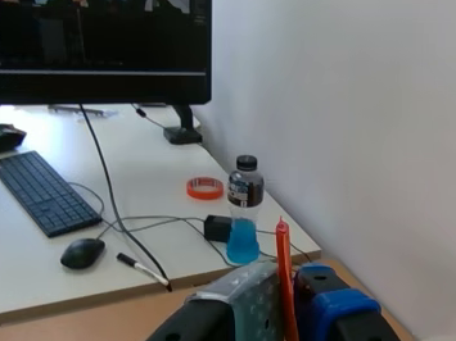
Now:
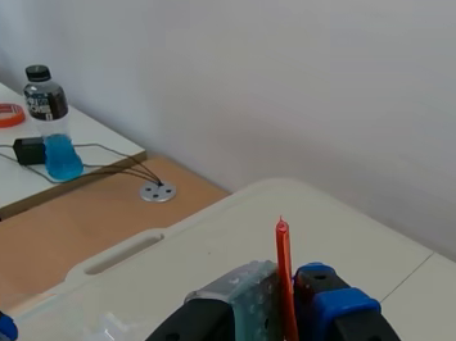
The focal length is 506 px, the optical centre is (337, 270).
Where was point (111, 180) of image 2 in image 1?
hidden
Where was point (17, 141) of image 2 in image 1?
[209, 217]
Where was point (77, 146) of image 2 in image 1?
[260, 233]
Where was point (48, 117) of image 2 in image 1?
[242, 204]
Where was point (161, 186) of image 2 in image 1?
hidden
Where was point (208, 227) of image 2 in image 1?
out of view
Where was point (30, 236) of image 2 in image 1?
hidden
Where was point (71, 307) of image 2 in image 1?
out of view
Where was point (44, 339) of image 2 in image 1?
out of view
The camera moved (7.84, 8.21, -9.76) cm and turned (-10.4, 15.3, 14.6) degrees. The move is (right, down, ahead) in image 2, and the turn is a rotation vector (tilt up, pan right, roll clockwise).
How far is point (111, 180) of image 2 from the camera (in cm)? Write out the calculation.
Match in image 1: hidden, so can't triangulate
Depth ≈ 107.4 cm
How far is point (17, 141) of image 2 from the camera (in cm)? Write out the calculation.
Match in image 1: (209, 217)
Lens distortion: too large to triangulate
Depth ≈ 104.4 cm
